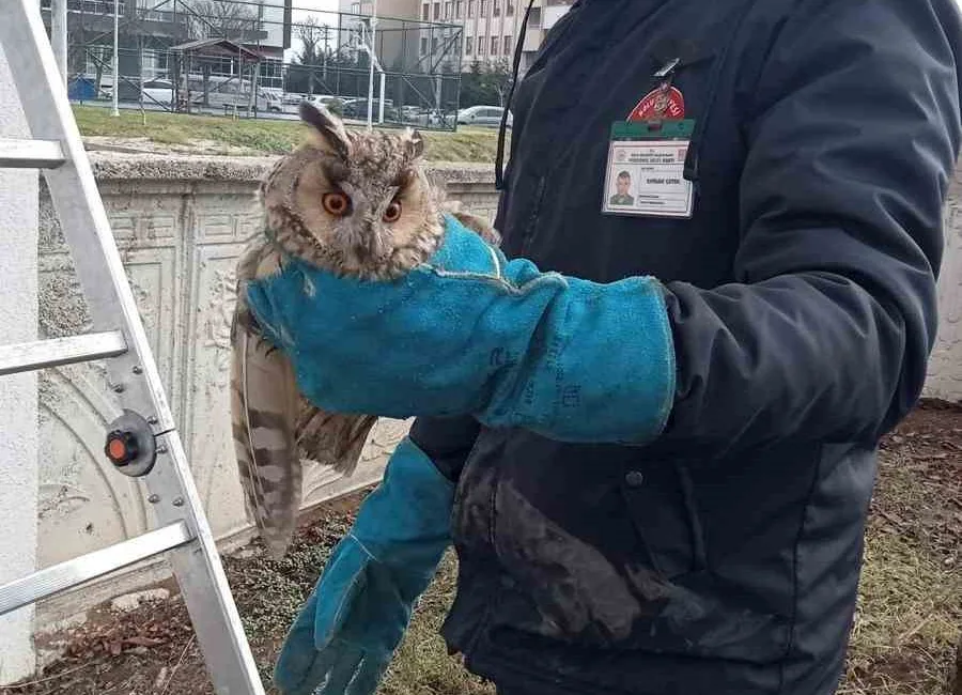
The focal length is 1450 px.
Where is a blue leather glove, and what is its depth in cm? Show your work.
Pixel: (478, 342)
Endpoints: (257, 317), (673, 368)
Size in pixels = √((673 - 257)² + (368 - 317)²) = 419 px
Physical size ≈ 29.0 cm
Distance = focal length × physical size / size in pixels = 1450 × 29.0 / 419 = 100.4 cm
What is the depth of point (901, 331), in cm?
99.5
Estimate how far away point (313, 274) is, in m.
1.06
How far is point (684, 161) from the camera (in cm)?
114.1
